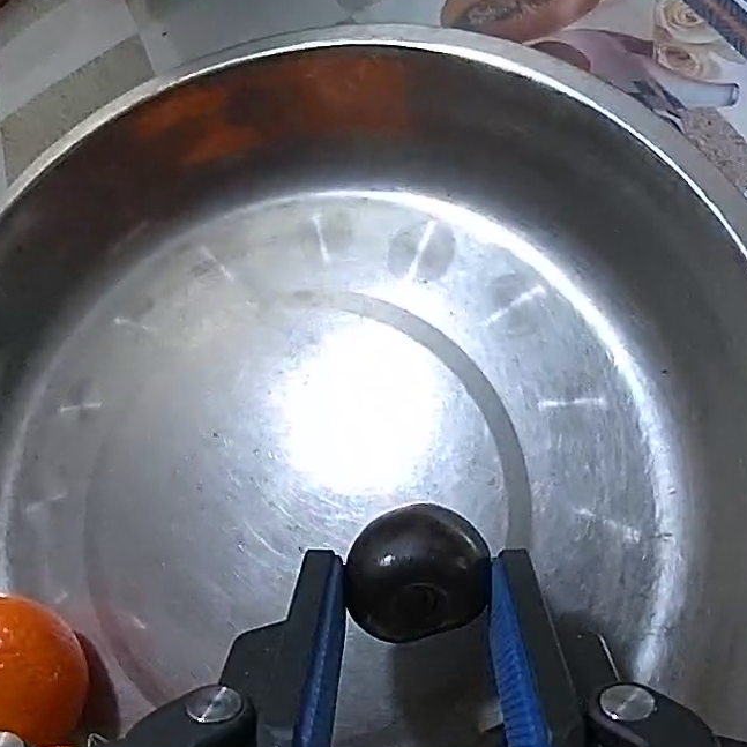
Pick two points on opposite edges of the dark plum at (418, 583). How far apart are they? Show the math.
Actual span: about 2.5 cm
Opposite edges: (418, 503), (418, 642)
Span in pixels = 642 - 503 = 139 px
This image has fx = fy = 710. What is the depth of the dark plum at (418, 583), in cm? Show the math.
Distance = focal length * actual span / span in pixels = 710 * 2.5 / 139 = 12.8 cm
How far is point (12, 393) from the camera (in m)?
0.185
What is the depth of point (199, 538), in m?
0.166
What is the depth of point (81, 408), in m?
0.185
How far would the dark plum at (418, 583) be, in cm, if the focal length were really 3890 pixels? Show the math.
Distance = focal length * actual span / span in pixels = 3890 * 2.5 / 139 = 70.0 cm
